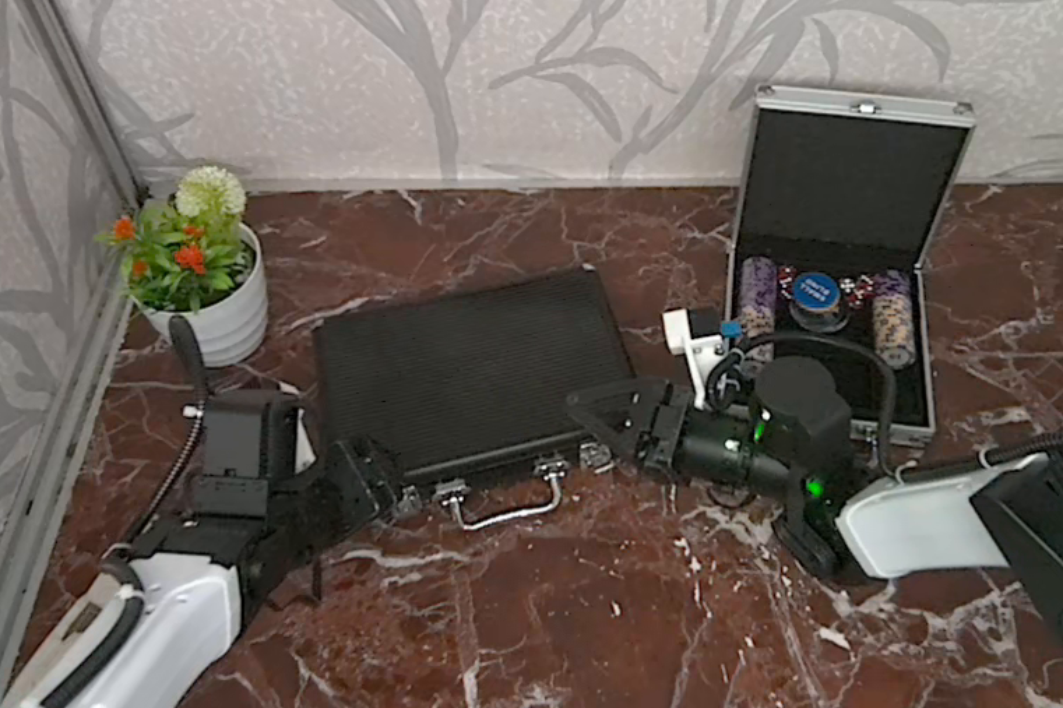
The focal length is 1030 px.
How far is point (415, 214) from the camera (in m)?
1.215
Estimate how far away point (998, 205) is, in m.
1.222
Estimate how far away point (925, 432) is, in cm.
98.8
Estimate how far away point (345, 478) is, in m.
0.796
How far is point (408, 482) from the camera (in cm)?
91.9
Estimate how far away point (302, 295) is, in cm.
113.6
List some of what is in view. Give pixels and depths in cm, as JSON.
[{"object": "black poker case", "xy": [492, 380], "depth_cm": 100.1}]
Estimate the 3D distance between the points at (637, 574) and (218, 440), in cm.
41.4
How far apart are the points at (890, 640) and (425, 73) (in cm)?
74.4
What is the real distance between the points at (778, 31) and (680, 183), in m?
0.226
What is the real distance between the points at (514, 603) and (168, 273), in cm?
43.6
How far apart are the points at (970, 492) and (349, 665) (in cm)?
54.5
